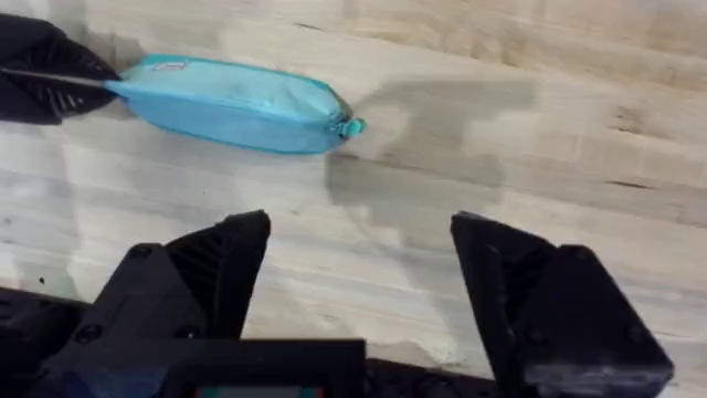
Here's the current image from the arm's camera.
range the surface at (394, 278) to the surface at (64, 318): 40.5 cm
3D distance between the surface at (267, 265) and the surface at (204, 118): 19.2 cm
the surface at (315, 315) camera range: 50.5 cm
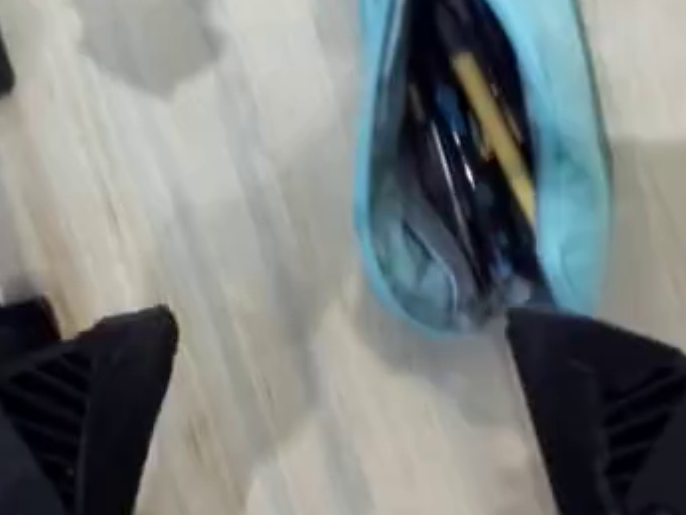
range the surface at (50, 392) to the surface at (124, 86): 30.9 cm
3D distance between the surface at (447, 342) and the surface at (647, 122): 14.6 cm
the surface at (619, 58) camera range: 33.9 cm
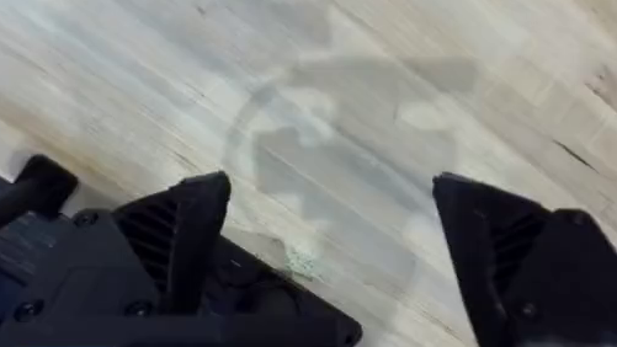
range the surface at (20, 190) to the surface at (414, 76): 35.7 cm
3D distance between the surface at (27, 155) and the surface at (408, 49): 36.9 cm
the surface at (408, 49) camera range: 41.2 cm
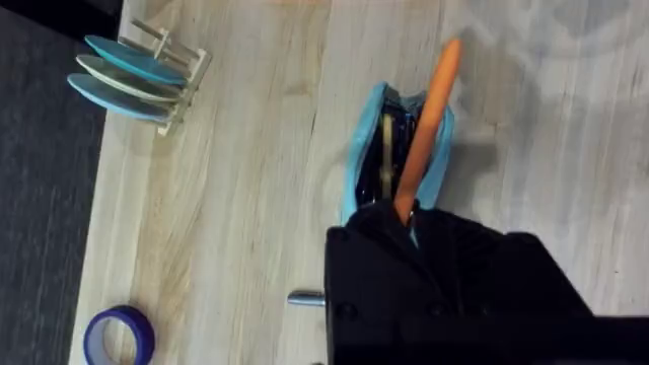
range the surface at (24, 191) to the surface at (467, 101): 198.2 cm
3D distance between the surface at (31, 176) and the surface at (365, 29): 184.2 cm
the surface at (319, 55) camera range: 46.2 cm
